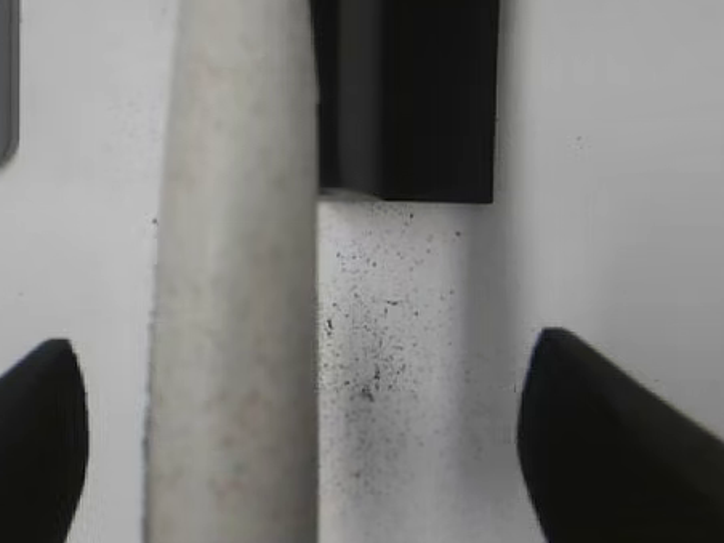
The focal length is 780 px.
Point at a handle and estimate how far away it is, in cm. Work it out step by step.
Location: (234, 279)
Opposite edges: (157, 263), (315, 265)
Apparent size = √((315 − 157)² + (265 − 263)²) = 158 px
Actual size ≈ 1.7 cm
Depth = focal length × actual size / apparent size = 780 × 1.7 / 158 = 8.4 cm
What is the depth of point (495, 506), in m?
0.22
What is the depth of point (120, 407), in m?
0.23
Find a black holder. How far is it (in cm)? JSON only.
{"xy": [409, 40], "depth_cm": 21.3}
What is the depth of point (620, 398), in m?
0.10
